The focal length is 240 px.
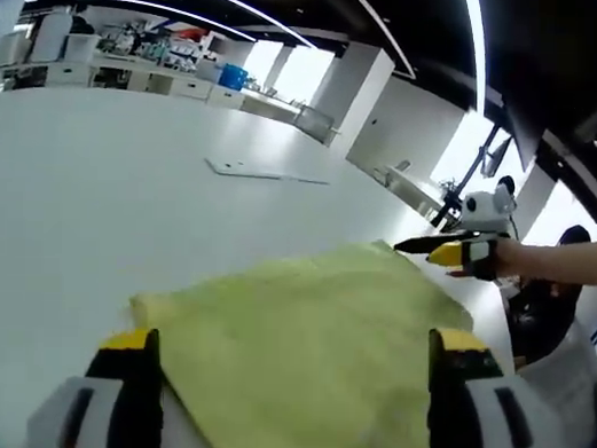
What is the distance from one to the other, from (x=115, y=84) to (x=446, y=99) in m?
6.488

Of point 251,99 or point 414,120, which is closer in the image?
point 251,99

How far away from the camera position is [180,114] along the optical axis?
53.7 centimetres

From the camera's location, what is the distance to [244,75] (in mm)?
2237

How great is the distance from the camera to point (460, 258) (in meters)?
0.244

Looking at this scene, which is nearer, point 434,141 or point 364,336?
point 364,336

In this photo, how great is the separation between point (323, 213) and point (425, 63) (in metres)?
4.907

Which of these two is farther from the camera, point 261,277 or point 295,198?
point 295,198

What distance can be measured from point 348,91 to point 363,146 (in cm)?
147.3

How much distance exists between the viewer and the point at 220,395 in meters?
0.101

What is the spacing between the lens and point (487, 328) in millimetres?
328

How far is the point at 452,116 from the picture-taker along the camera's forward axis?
393.3 centimetres

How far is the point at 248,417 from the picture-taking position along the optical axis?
95 mm

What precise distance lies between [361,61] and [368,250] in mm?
4815

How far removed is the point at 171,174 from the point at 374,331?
0.960 feet

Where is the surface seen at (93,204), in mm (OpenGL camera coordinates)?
(-192, 20, -166)

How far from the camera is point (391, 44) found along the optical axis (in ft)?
10.806

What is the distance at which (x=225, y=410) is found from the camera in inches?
3.67

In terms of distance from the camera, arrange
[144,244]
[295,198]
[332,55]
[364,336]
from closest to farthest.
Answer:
[144,244], [364,336], [295,198], [332,55]

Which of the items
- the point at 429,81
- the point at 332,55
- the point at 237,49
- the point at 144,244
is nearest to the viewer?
the point at 144,244

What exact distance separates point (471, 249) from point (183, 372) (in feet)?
1.048

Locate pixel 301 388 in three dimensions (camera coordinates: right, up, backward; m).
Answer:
(0.003, -0.104, -0.127)

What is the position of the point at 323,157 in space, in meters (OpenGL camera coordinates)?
(0.086, 0.225, -0.795)
